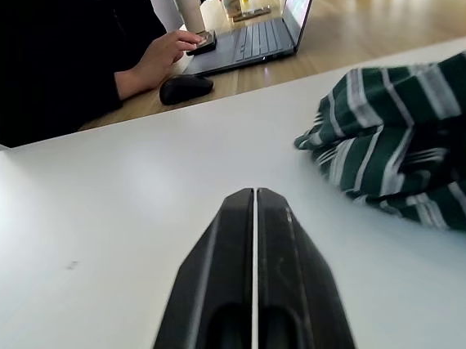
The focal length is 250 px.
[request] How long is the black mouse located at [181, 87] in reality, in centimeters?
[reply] about 9.3 centimeters
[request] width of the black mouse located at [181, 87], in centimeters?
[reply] about 4.7 centimeters
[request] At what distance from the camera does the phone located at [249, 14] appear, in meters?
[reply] about 0.801 meters
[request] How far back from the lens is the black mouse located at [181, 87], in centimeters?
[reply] about 44.1 centimeters
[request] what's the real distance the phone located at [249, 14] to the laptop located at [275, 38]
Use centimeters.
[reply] about 33.7 centimeters
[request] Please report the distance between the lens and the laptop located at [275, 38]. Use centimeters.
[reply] about 54.6 centimeters
